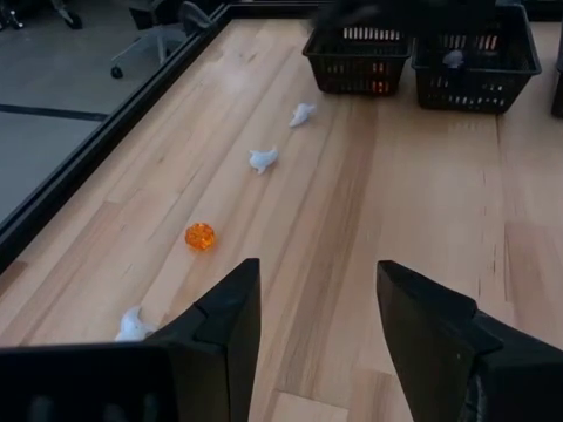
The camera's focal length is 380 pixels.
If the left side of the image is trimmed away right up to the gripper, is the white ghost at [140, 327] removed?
yes
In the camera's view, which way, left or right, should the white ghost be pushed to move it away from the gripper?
left
